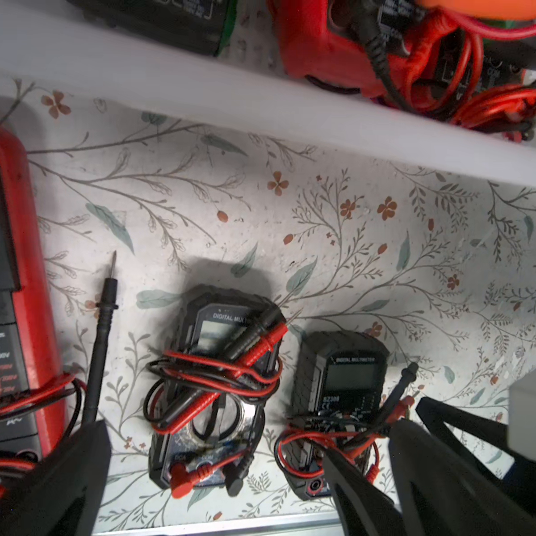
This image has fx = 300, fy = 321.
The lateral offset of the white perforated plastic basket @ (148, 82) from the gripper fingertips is two centimetres left.
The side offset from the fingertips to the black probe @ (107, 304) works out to eight centimetres left.
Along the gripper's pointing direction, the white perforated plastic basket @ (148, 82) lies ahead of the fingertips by two centimetres.
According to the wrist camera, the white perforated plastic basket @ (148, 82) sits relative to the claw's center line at nine centimetres up.
